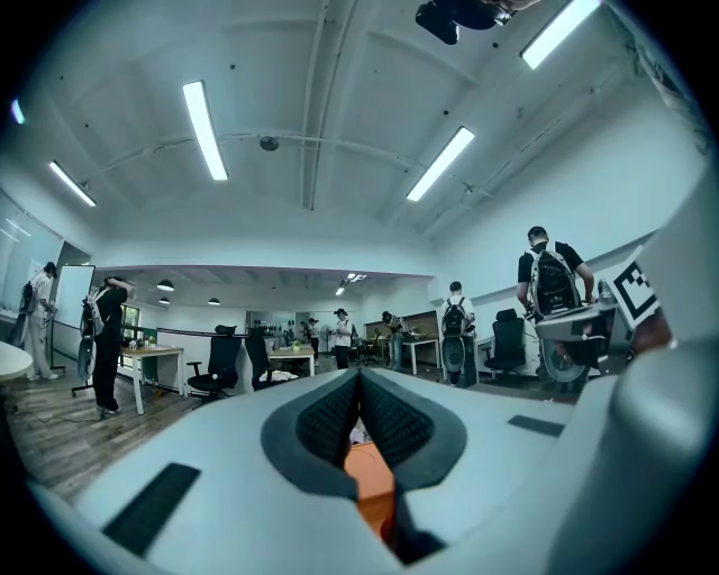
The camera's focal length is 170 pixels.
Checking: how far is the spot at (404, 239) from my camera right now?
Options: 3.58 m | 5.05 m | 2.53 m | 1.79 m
3.58 m
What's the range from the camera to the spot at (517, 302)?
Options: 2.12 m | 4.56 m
2.12 m
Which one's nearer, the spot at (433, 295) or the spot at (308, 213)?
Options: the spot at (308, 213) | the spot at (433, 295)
the spot at (308, 213)
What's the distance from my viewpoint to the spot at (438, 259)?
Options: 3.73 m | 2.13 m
3.73 m
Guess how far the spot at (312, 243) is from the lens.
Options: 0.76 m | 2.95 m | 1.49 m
2.95 m
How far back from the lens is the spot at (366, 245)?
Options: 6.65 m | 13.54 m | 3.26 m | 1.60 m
3.26 m
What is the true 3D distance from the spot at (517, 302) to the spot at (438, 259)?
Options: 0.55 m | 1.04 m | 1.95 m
1.95 m
